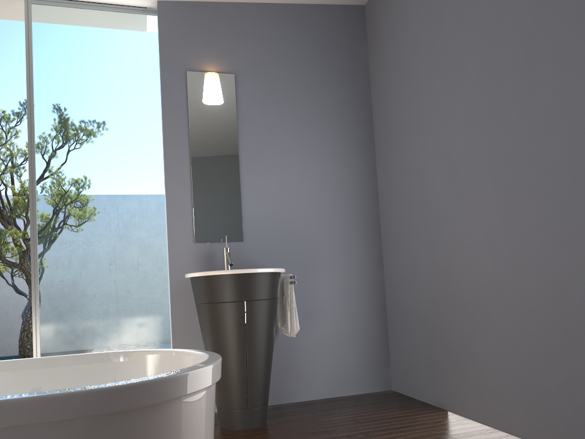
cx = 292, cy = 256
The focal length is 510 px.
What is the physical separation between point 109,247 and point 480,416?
2.66 m

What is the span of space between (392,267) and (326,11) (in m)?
2.13

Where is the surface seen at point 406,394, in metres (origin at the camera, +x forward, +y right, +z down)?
(3.77, 0.85, 1.03)

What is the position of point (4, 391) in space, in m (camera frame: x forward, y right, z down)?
(1.84, -1.05, 0.49)

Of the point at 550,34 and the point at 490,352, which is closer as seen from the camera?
the point at 550,34

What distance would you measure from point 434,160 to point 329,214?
96 centimetres

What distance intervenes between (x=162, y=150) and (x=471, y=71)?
7.13 ft

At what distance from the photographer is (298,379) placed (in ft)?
12.4

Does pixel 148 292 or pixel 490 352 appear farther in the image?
pixel 148 292

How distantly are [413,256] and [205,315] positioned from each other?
60.1 inches

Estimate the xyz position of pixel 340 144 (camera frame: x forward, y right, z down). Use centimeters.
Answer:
(403, 38, -89)

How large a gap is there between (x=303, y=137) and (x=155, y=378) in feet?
9.78

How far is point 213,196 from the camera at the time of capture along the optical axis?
3692 millimetres

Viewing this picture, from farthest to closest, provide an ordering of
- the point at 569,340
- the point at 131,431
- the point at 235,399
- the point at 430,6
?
the point at 430,6, the point at 235,399, the point at 569,340, the point at 131,431

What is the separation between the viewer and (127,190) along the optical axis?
12.0ft

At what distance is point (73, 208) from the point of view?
11.6 ft

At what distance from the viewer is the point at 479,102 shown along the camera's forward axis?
285cm

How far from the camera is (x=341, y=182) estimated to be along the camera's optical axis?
13.1 feet

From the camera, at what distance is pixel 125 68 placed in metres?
3.71

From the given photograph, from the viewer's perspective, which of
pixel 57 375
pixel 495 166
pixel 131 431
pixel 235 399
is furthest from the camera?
pixel 235 399

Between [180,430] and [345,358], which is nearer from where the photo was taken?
[180,430]

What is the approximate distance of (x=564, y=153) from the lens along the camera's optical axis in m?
2.29

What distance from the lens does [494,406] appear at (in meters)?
2.82
